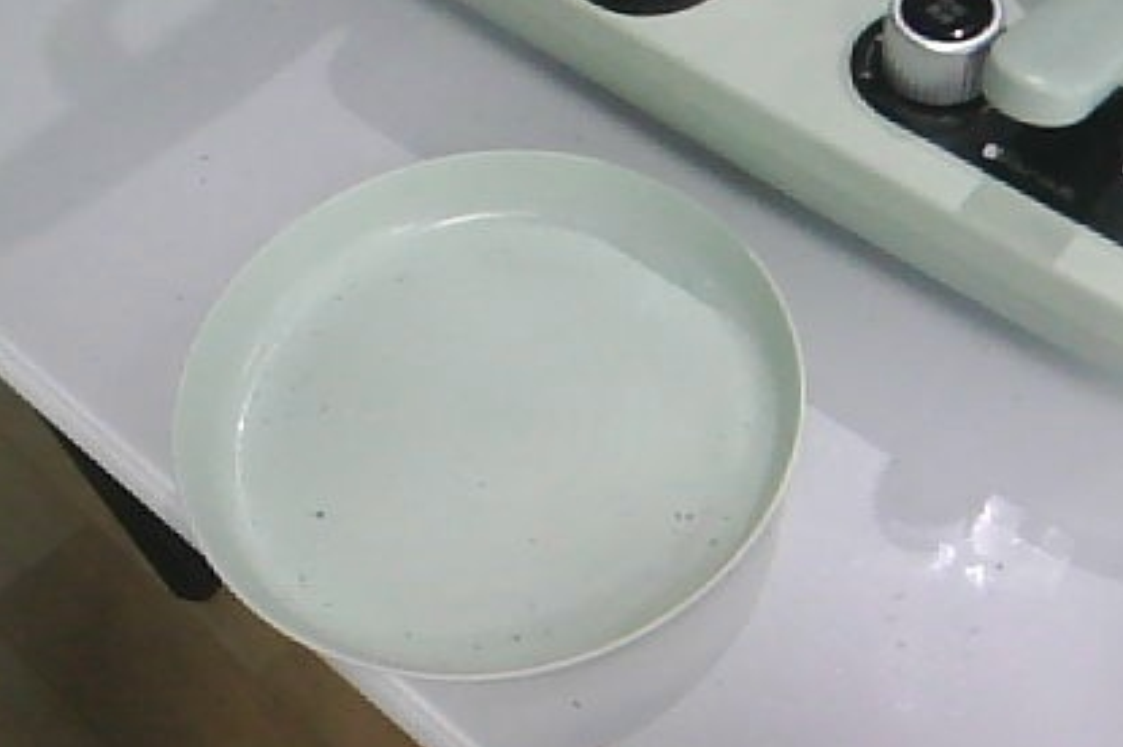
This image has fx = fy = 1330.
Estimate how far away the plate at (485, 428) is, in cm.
38.8
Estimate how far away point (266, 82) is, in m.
0.485
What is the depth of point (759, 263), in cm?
40.6
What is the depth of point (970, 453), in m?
0.403
